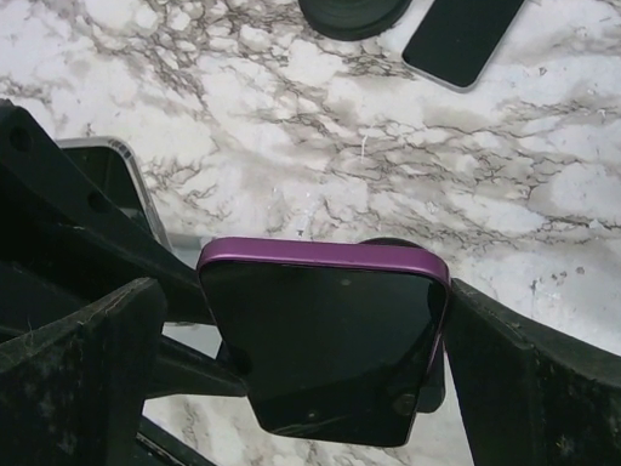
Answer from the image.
depth of point x=161, y=120 ... 47.8 cm.
the purple phone at x=331, y=347 distance from point x=80, y=395 ... 8.4 cm.
the purple phone at x=331, y=347 depth (from camera) ... 16.2 cm.
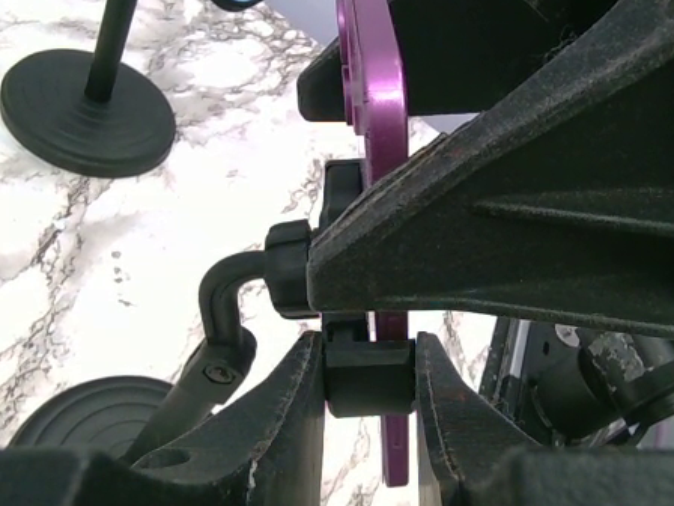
depth of the phone stand at x=221, y=312 ... 18.2 cm.
the phone stand at x=221, y=312 distance from point x=164, y=365 ... 19.5 cm.
point x=133, y=175 depth (from camera) ... 43.0 cm.
